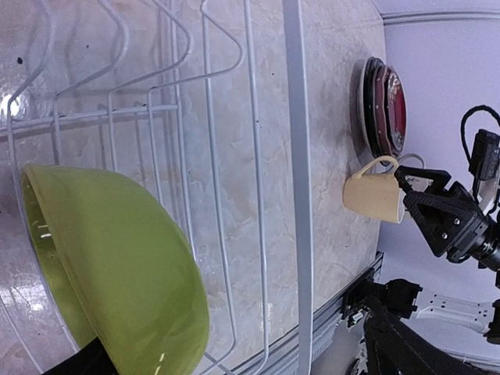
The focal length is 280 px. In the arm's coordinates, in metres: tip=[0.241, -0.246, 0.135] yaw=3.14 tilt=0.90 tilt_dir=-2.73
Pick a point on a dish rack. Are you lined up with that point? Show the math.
Dish rack: at (19, 124)
Going straight down, the gripper lands at: (117, 246)
Offset right in the picture ≈ -0.060 m
Offset up in the picture ≈ 0.087 m
Picture right, in the arm's axes = (cos(yaw), sin(yaw)) = (cos(3.14), sin(3.14)) = (-1.000, 0.002)
Picture up, in the arm's axes = (-sin(yaw), cos(yaw)) = (-0.002, -1.000)
Move = offset right · picture right + offset up · picture up = -0.060 · (-1.000, 0.002) + 0.087 · (-0.002, -1.000) = (0.060, -0.087) m
Target = tip + move = (0.241, -0.246) + (0.060, -0.087) = (0.301, -0.333) m
Length of the move = √(0.060² + (-0.087)²) = 0.106 m
Lined up (within 0.02 m)? 0.106 ≥ 0.02, so no
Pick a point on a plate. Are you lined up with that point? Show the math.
Plate: at (122, 253)
Going straight down, the gripper lands at: (117, 246)
Offset right in the picture ≈ -0.034 m
Offset up in the picture ≈ 0.033 m (measured in the arm's xy plane; from this camera angle, the point appears below the landing spot)
Picture right, in the arm's axes = (cos(yaw), sin(yaw)) = (cos(3.14), sin(3.14)) = (-1.000, 0.002)
Picture up, in the arm's axes = (-sin(yaw), cos(yaw)) = (-0.002, -1.000)
Move = offset right · picture right + offset up · picture up = -0.034 · (-1.000, 0.002) + 0.033 · (-0.002, -1.000) = (0.034, -0.033) m
Target = tip + move = (0.241, -0.246) + (0.034, -0.033) = (0.275, -0.279) m
Length of the move = √(0.034² + (-0.033)²) = 0.047 m
Lined up (within 0.02 m)? 0.047 ≥ 0.02, so no
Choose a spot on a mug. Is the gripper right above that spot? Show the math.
Mug: at (373, 195)
Going straight down, the gripper lands at: (117, 246)
Offset right in the picture ≈ 0.376 m
Offset up in the picture ≈ -0.011 m (measured in the arm's xy plane; from this camera angle, the point appears above the landing spot)
Picture right, in the arm's axes = (cos(yaw), sin(yaw)) = (cos(3.14), sin(3.14)) = (-1.000, 0.002)
Picture up, in the arm's axes = (-sin(yaw), cos(yaw)) = (-0.002, -1.000)
Move = offset right · picture right + offset up · picture up = 0.376 · (-1.000, 0.002) + (-0.011) · (-0.002, -1.000) = (-0.376, 0.012) m
Target = tip + move = (0.241, -0.246) + (-0.376, 0.012) = (-0.135, -0.234) m
Length of the move = √((-0.376)² + 0.012²) = 0.376 m
Lined up (within 0.02 m)? 0.376 ≥ 0.02, so no
